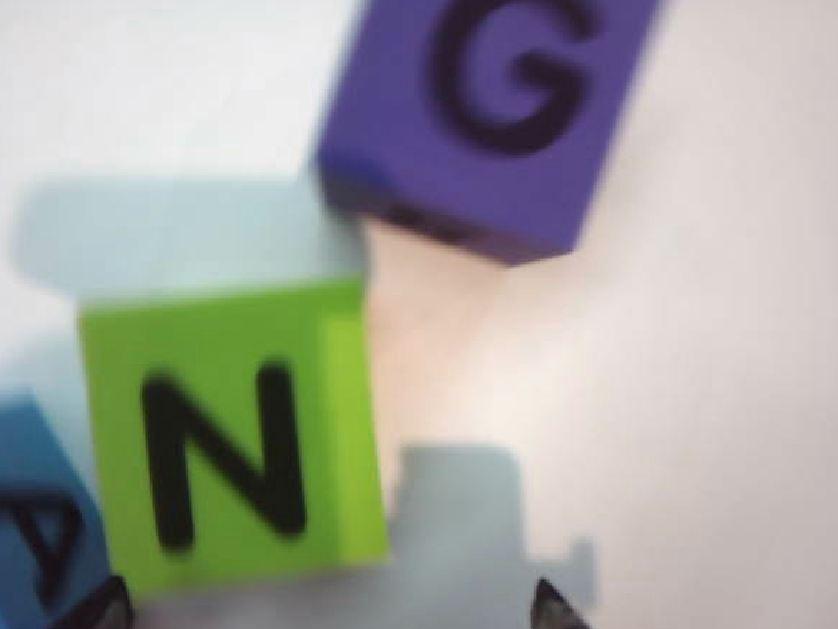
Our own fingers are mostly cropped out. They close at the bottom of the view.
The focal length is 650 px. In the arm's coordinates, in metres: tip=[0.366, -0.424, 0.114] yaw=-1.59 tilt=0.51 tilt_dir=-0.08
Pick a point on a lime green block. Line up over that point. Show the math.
Lime green block: pixel (212, 344)
Going straight down, the gripper lands at: (335, 553)
Offset right in the image ≈ -0.022 m
Offset up in the image ≈ 0.038 m
Image right, in the arm's axes = (cos(yaw), sin(yaw)) = (cos(-1.59), sin(-1.59)) = (-0.019, -1.000)
Image up, in the arm's axes = (-sin(yaw), cos(yaw)) = (1.000, -0.019)
Move = offset right × image right + offset up × image up = -0.022 × (-0.019, -1.000) + 0.038 × (1.000, -0.019) = (0.038, 0.021) m
Goal = tip + move = (0.366, -0.424) + (0.038, 0.021) = (0.404, -0.403) m
Length of the move = √(0.038² + 0.021²) = 0.043 m
Lined up to begin with (within 0.02 m)? 0.043 ≥ 0.02, so no
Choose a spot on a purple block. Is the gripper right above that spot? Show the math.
Purple block: pixel (473, 118)
Going straight down, the gripper lands at: (335, 553)
Offset right in the image ≈ 0.022 m
Offset up in the image ≈ 0.077 m
Image right, in the arm's axes = (cos(yaw), sin(yaw)) = (cos(-1.59), sin(-1.59)) = (-0.019, -1.000)
Image up, in the arm's axes = (-sin(yaw), cos(yaw)) = (1.000, -0.019)
Move = offset right × image right + offset up × image up = 0.022 × (-0.019, -1.000) + 0.077 × (1.000, -0.019) = (0.077, -0.023) m
Goal = tip + move = (0.366, -0.424) + (0.077, -0.023) = (0.443, -0.447) m
Length of the move = √(0.077² + (-0.023)²) = 0.080 m
Lined up (within 0.02 m)? 0.080 ≥ 0.02, so no
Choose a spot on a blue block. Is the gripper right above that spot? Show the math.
Blue block: pixel (22, 516)
Going straight down, the gripper lands at: (335, 553)
Offset right in the image ≈ -0.064 m
Offset up in the image ≈ 0.001 m
Image right, in the arm's axes = (cos(yaw), sin(yaw)) = (cos(-1.59), sin(-1.59)) = (-0.019, -1.000)
Image up, in the arm's axes = (-sin(yaw), cos(yaw)) = (1.000, -0.019)
Move = offset right × image right + offset up × image up = -0.064 × (-0.019, -1.000) + 0.001 × (1.000, -0.019) = (0.002, 0.064) m
Goal = tip + move = (0.366, -0.424) + (0.002, 0.064) = (0.368, -0.360) m
Length of the move = √(0.002² + 0.064²) = 0.064 m
Lined up (within 0.02 m)? 0.064 ≥ 0.02, so no
